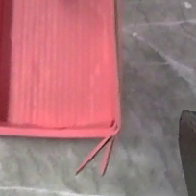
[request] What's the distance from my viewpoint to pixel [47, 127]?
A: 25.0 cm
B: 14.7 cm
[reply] A: 25.0 cm
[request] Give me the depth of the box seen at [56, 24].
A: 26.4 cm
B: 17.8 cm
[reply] A: 26.4 cm
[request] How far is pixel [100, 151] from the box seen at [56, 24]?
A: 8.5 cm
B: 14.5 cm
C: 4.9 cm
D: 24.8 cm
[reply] A: 8.5 cm
